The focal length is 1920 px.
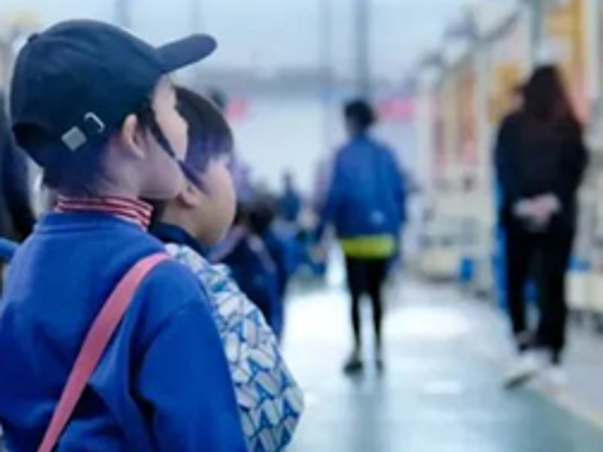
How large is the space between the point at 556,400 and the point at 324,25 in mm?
31199

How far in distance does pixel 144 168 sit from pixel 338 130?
39505 millimetres

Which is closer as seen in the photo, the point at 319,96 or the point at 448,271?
the point at 448,271

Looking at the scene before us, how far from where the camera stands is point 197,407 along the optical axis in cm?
243

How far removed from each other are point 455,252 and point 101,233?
24398 millimetres

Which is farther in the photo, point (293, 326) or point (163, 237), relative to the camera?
point (293, 326)

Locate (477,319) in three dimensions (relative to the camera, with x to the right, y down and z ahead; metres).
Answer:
(1.65, 0.87, 18.17)

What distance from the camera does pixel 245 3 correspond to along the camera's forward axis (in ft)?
134

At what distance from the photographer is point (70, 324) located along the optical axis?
2.53 metres

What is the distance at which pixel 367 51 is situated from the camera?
134ft

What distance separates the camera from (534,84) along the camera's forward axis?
11400 mm

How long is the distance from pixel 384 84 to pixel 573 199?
30.0 metres

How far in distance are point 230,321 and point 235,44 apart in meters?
38.5

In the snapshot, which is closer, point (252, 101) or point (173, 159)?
point (173, 159)

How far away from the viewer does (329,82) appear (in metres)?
41.0

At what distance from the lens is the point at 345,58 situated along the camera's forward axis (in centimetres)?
4119

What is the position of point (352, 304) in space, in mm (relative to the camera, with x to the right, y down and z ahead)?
(334, 513, 12589)

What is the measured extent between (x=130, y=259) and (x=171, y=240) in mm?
720

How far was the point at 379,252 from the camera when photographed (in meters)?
12.1

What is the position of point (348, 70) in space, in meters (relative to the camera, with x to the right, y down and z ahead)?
(1.00, -3.33, 41.05)

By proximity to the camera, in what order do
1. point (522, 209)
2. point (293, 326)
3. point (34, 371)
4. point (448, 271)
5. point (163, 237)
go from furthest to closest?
point (448, 271), point (293, 326), point (522, 209), point (163, 237), point (34, 371)

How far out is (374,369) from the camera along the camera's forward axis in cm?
1230

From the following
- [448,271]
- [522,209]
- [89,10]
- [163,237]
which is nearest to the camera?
[163,237]
